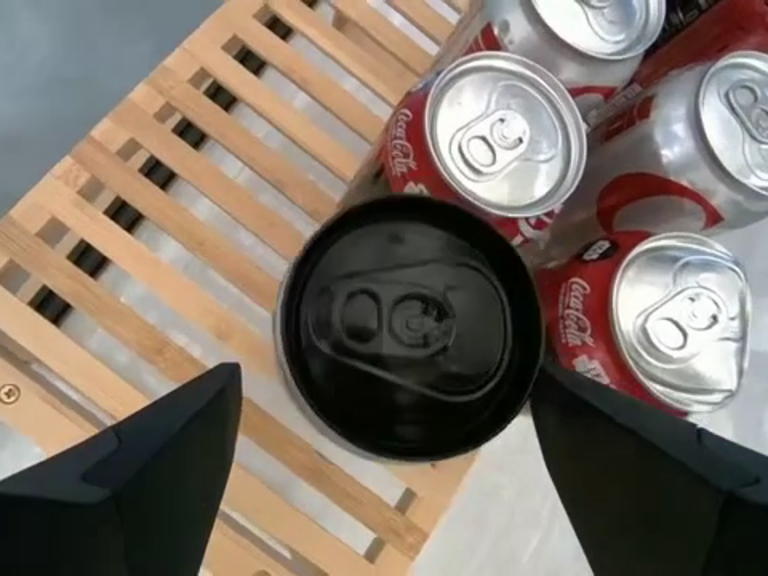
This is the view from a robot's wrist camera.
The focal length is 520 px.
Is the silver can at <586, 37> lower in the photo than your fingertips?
No.
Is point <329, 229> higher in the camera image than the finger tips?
Yes.
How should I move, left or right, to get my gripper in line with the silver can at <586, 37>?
Right, judging by the image.
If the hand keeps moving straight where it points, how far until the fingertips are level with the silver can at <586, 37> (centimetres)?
Roughly 9 cm ahead of the tips.
